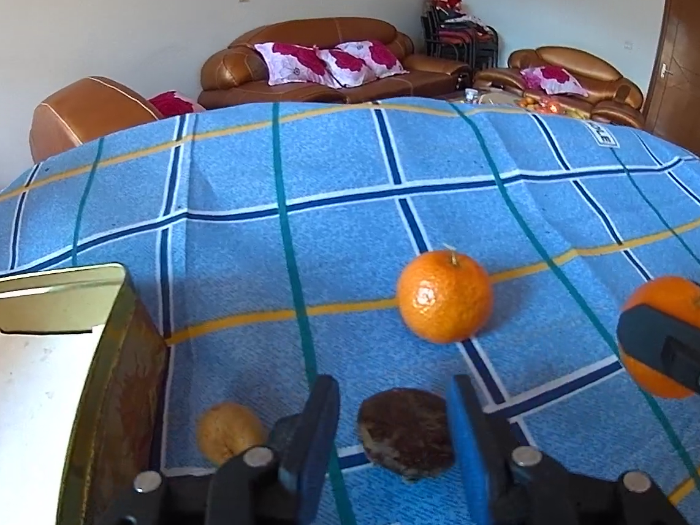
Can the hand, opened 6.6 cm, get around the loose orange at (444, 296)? Yes
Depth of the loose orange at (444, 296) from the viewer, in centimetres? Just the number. 16.3
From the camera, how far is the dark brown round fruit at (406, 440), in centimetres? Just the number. 11.6
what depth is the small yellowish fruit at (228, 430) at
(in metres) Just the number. 0.121
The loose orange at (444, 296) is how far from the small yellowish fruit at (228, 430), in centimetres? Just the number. 10.5
